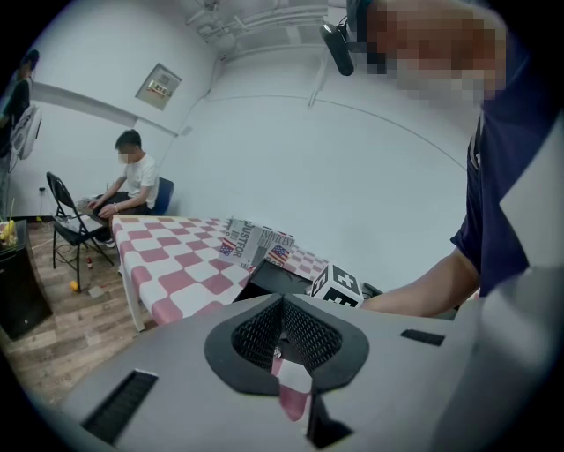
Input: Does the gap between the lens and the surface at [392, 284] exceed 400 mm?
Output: Yes
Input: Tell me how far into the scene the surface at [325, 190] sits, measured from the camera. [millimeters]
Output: 1049 mm
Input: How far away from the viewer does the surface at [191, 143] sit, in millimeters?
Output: 1575 mm
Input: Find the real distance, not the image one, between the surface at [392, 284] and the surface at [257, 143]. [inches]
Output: 72.3 in
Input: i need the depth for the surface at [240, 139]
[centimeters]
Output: 129.5 cm
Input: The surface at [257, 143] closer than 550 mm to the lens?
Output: No
